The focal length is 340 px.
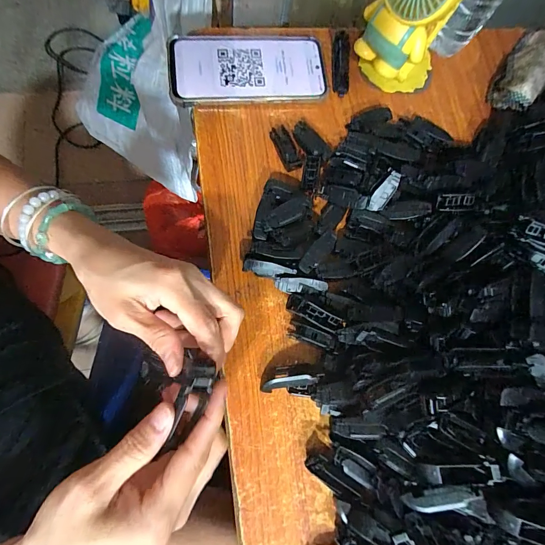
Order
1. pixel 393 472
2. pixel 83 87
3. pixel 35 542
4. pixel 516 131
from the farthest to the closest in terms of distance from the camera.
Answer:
pixel 83 87
pixel 516 131
pixel 393 472
pixel 35 542

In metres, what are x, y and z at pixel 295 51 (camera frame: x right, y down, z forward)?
(0.025, -0.244, 0.375)

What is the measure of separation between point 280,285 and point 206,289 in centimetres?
9.4

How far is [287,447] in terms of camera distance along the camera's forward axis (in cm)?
29.1

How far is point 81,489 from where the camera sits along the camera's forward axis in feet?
0.578

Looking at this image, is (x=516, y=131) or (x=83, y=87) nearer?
(x=516, y=131)

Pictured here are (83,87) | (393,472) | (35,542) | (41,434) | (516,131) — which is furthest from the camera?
(83,87)

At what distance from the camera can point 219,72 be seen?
0.359 meters

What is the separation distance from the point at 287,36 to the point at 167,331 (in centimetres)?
35.7

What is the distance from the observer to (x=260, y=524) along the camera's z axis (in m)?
0.275

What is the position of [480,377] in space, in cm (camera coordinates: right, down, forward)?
(16.6, 8.4, 27.0)

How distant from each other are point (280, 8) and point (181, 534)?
0.591 m

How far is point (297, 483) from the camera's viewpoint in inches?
11.23

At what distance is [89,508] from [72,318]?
0.473 meters

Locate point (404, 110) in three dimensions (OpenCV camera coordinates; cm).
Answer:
(15.1, -18.5, 39.0)

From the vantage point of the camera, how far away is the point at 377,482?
0.891ft

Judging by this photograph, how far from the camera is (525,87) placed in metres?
0.353

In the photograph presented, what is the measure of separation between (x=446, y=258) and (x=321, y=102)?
0.211 m

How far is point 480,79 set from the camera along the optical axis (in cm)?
41.8

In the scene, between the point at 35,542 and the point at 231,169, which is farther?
the point at 231,169

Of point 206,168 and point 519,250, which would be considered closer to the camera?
point 519,250

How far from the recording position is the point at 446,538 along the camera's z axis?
25.8cm

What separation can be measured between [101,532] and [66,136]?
103.6 centimetres
